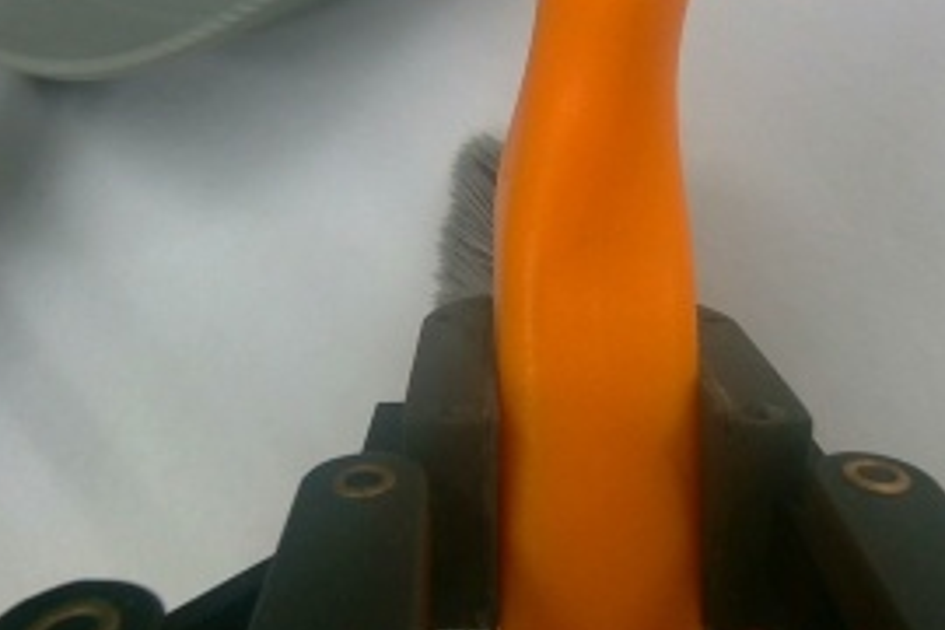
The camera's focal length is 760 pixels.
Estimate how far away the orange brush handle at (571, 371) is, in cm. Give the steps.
True span ≈ 1.8 cm
Endpoints: (502, 371), (694, 371)
Span in pixels = 694 − 502 = 192 px
Depth = focal length × true span ÷ span in pixels = 760 × 1.8 ÷ 192 = 7.1 cm
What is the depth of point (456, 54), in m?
0.146
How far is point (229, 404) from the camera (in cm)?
16.5
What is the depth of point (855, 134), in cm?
12.1
